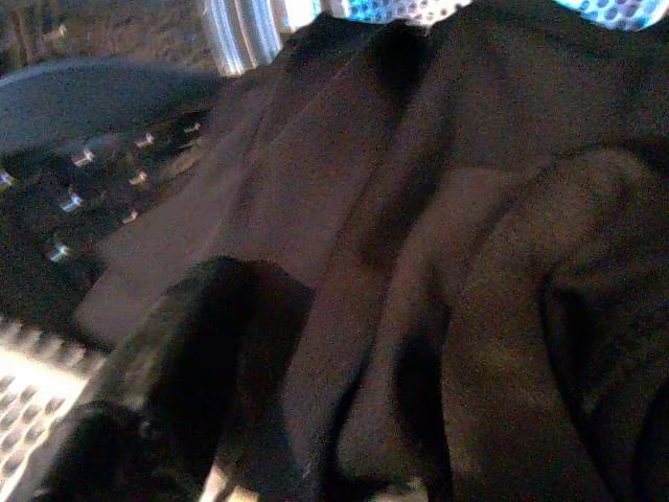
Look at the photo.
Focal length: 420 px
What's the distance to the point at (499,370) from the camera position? Around 6.8 cm
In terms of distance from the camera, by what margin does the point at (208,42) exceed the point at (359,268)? Around 41.2 cm
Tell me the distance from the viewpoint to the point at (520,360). Around 6.8 cm
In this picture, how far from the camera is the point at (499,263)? Around 7.5 cm
